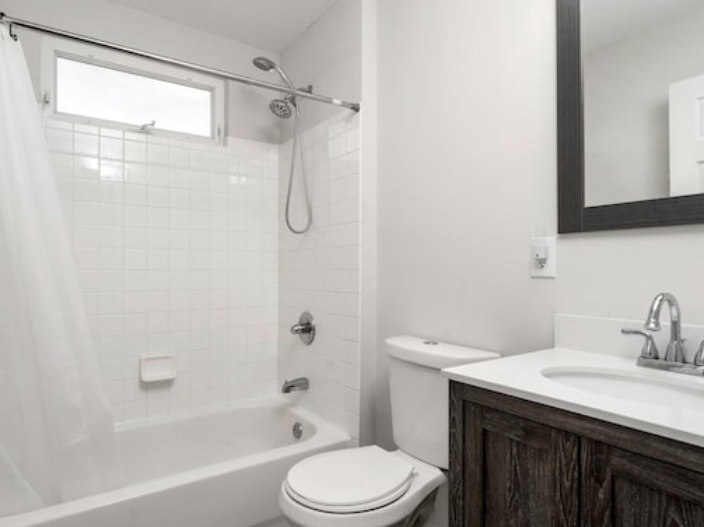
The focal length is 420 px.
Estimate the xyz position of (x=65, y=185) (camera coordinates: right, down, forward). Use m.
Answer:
(-1.35, -0.37, 1.88)

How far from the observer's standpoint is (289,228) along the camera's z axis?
7.88ft

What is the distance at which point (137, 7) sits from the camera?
2.09 m

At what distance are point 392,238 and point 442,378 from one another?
2.34 ft

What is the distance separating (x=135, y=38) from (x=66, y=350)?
65.0 inches

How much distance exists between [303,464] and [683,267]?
1216 millimetres

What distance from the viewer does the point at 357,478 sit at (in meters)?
1.29

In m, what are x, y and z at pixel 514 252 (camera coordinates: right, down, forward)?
(0.53, -0.04, 1.42)

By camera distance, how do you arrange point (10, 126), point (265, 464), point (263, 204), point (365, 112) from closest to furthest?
point (10, 126), point (265, 464), point (365, 112), point (263, 204)

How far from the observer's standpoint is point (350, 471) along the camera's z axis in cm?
134

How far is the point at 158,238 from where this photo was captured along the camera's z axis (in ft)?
6.96

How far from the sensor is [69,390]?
1.34 metres

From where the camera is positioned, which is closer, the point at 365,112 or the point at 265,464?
the point at 265,464

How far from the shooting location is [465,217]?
5.18ft

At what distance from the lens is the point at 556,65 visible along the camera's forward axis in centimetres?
131

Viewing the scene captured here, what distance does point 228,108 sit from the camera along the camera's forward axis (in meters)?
2.38

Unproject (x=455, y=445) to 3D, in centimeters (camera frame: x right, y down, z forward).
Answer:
(25, 45, 103)

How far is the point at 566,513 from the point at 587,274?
67cm

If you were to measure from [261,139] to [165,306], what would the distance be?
1.13 m

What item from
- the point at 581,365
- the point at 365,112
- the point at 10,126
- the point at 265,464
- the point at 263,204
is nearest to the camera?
the point at 581,365

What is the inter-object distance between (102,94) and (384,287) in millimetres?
1711

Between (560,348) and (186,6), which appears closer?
(560,348)
